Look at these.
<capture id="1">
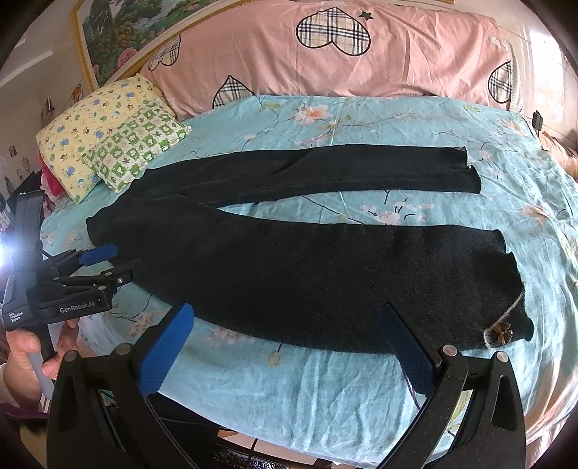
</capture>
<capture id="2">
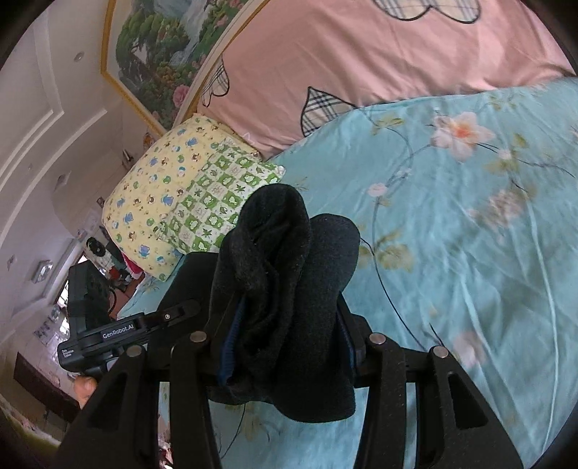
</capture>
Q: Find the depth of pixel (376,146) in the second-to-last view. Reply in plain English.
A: 0.298 m, roughly.
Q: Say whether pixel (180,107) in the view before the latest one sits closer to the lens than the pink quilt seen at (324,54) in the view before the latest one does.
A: no
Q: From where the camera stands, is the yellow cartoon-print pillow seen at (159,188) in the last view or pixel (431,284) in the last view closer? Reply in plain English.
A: Pixel (431,284) in the last view, I think.
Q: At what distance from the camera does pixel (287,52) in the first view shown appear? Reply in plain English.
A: 0.471 m from the camera.
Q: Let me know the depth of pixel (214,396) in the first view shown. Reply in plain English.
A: About 0.126 m from the camera.
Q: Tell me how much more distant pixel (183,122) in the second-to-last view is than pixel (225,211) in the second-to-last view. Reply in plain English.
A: About 0.395 m.
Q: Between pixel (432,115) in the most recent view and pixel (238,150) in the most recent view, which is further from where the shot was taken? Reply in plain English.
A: I think pixel (238,150) in the most recent view.
